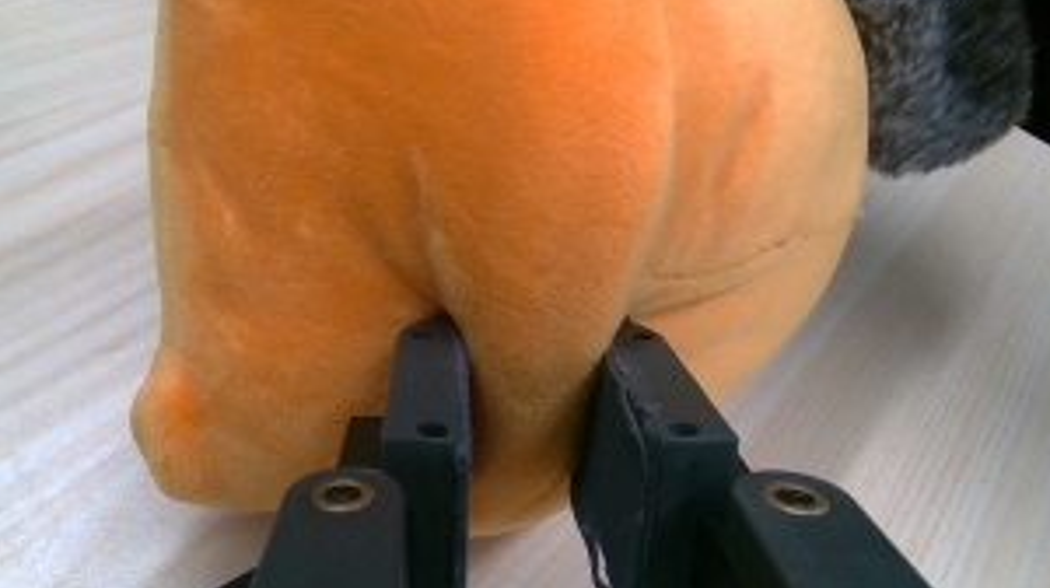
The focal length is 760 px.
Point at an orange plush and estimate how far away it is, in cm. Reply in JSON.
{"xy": [505, 124], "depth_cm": 7.7}
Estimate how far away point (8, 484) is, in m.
0.137
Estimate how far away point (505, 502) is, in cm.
10.1
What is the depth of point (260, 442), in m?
0.103
